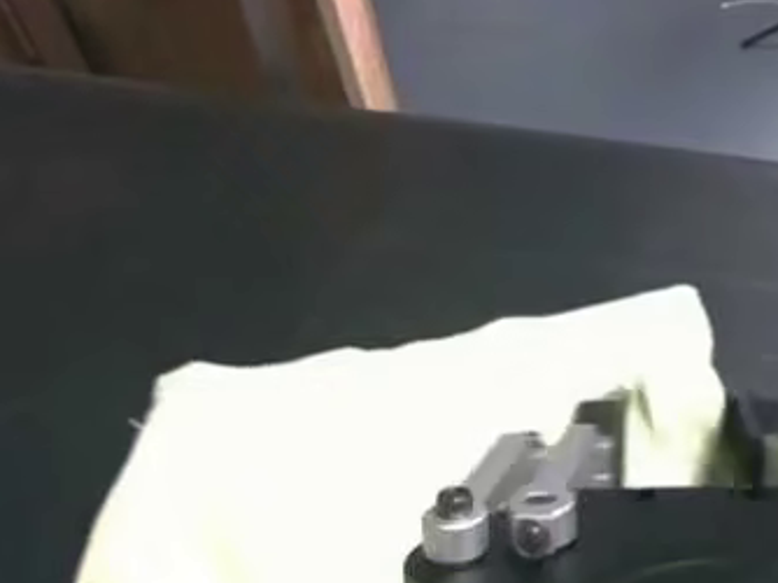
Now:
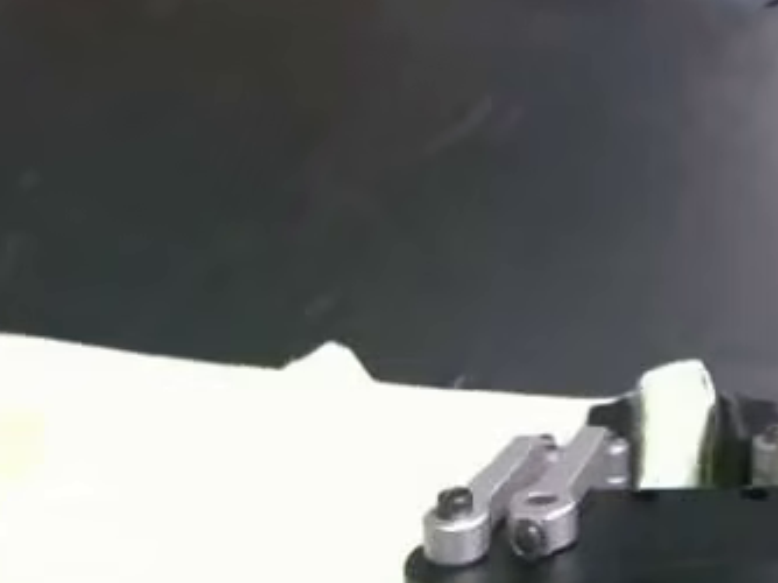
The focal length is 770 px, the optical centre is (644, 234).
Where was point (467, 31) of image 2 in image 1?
[380, 265]
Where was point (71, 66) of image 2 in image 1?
out of view
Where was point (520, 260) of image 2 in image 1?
out of view
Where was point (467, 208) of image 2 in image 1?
out of view
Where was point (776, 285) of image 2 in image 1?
out of view
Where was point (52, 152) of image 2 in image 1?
out of view
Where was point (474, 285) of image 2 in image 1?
out of view
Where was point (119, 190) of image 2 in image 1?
out of view
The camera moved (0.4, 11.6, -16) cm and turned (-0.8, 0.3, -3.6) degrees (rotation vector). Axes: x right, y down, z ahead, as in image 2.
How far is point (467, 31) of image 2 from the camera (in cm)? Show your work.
Match in image 1: (380, 265)
Lens distortion: small
Without the rotation = (380, 265) rotated by (0.8, -0.3, 3.6) degrees = (374, 238)
Parallax in y = 238 - 31 = 207 px
Pixels from centre = 238 - 234 = 4 px
Depth = (focal length * move down - pixels from centre * move ahead) / parallax = (770 * 11.6 - 4 * (-16)) / 207 = (8932 - (-64)) / 207 = 8996 / 207 = 43.5 cm
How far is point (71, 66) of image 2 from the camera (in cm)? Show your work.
Match in image 1: out of view, so can't triangulate
Estimated depth ~ 38.2 cm
